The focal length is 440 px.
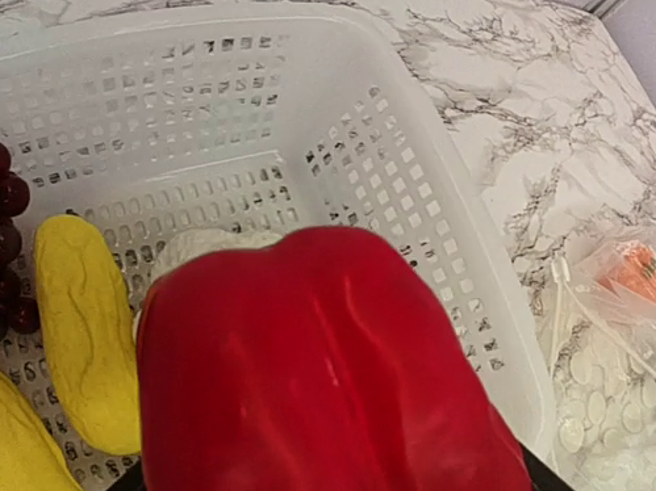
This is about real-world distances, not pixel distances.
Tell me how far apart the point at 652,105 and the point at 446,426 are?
2.633 ft

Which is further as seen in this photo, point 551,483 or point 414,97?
point 414,97

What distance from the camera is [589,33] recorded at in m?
0.567

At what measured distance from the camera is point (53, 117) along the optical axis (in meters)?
0.193

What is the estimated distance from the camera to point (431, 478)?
5.9 cm

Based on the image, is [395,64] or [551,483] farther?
[395,64]

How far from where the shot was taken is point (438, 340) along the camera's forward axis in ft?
0.231

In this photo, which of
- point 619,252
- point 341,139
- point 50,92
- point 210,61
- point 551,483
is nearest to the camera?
point 551,483

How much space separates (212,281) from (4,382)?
17.7cm

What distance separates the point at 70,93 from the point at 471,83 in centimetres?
35.4

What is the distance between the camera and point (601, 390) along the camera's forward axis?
1.086 feet

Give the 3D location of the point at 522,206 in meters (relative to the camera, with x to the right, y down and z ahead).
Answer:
(0.172, -0.034, 0.366)

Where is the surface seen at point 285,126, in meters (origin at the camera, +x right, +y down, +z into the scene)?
(-0.027, -0.077, 0.280)

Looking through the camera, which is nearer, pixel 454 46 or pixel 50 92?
pixel 50 92

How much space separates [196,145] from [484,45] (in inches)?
13.63

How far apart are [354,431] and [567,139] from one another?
47.1 cm

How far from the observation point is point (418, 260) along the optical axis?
22.9cm

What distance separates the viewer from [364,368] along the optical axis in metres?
0.066

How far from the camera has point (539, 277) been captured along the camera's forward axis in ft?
1.135

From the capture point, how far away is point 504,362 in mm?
195

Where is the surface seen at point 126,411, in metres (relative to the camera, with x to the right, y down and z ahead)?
(-0.088, 0.073, 0.172)

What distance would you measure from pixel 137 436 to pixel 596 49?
736mm

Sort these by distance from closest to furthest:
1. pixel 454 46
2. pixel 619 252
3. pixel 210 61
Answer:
pixel 210 61, pixel 619 252, pixel 454 46
